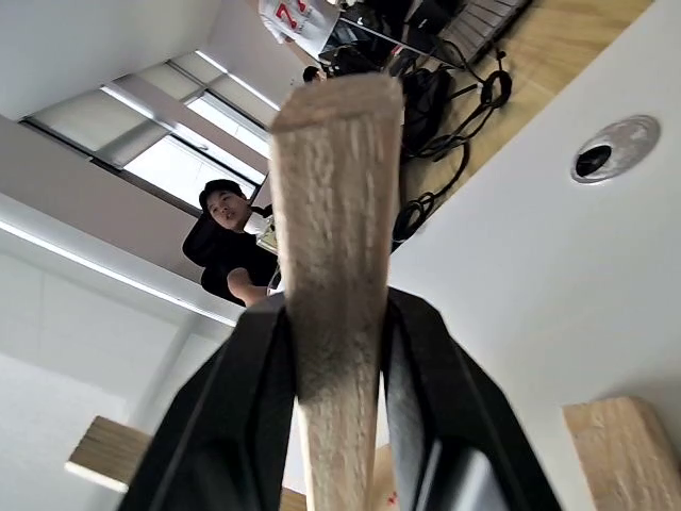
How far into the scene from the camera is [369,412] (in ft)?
0.30

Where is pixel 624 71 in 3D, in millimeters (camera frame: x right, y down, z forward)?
(244, -175, 275)

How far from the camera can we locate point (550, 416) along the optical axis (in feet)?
0.65

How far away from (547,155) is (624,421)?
24.6 centimetres

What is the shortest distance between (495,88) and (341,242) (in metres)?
0.51

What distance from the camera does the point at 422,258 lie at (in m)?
0.41

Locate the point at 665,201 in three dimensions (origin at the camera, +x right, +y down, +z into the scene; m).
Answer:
(0.203, -0.046, 0.199)

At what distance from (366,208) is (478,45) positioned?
717mm

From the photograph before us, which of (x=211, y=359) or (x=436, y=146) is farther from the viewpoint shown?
(x=436, y=146)

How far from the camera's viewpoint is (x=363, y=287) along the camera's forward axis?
0.07 meters

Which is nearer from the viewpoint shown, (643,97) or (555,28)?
(643,97)

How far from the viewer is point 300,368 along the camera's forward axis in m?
0.09

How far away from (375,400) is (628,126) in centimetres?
30.2

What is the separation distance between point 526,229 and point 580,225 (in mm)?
46

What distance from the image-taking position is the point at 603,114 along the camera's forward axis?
27.3 centimetres

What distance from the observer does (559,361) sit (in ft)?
0.69

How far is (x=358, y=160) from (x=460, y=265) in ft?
0.99

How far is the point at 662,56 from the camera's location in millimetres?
247

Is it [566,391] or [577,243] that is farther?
[577,243]

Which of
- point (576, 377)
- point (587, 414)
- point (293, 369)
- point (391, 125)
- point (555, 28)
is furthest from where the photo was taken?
point (555, 28)

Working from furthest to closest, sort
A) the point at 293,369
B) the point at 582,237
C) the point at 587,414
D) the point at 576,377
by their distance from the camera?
the point at 582,237 → the point at 576,377 → the point at 587,414 → the point at 293,369

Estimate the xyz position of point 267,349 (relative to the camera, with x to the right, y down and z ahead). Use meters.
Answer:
(-0.016, 0.016, 0.069)

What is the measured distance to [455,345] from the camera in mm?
70
